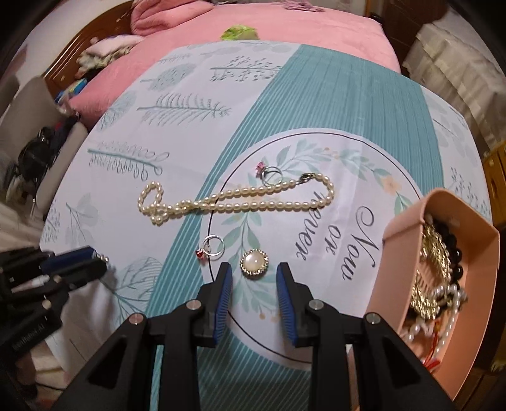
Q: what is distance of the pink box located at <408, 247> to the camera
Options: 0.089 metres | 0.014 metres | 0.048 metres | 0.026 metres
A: 0.089 metres
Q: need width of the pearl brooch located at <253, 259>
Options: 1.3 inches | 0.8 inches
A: 0.8 inches
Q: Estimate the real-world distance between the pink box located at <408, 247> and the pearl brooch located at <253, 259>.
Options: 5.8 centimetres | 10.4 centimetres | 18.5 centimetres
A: 10.4 centimetres
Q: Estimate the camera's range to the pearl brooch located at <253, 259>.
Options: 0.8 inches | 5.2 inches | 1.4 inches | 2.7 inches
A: 5.2 inches
